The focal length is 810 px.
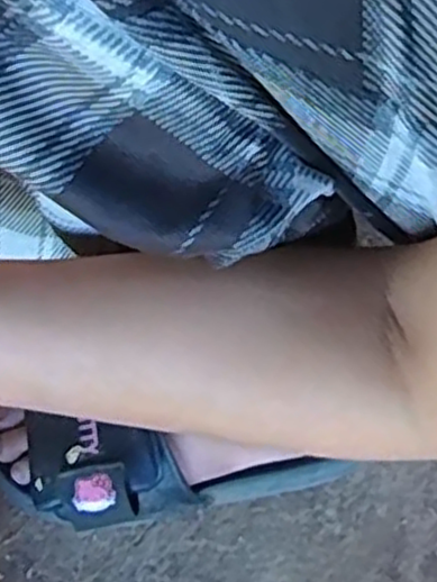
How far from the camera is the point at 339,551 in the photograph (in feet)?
1.76

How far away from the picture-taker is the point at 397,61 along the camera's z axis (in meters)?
0.19

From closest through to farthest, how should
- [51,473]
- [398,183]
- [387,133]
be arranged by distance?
1. [387,133]
2. [398,183]
3. [51,473]

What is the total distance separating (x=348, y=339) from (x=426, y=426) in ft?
0.11

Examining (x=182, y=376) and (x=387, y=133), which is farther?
(x=182, y=376)

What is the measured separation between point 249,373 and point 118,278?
0.175 feet

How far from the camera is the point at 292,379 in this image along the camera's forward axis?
25.5 centimetres

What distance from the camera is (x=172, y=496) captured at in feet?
1.55

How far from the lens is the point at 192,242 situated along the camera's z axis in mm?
229

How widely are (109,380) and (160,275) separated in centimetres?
3.8

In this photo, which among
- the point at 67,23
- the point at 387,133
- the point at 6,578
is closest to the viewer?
the point at 67,23

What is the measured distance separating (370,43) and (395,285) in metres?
0.09

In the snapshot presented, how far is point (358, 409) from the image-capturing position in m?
0.25

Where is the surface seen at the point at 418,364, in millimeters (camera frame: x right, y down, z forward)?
(60, 22, 244)

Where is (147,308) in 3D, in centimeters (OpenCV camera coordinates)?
(-2.3, 0.6, 26.1)

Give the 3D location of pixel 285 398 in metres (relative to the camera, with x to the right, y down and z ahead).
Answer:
(0.021, 0.034, 0.254)

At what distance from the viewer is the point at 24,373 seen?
0.851ft

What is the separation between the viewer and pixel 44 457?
0.46 m

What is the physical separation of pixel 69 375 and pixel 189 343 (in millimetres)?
40

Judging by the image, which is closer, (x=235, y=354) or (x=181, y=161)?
(x=181, y=161)

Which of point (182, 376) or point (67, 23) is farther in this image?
point (182, 376)

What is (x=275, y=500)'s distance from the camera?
544 millimetres

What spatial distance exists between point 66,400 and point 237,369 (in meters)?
0.06
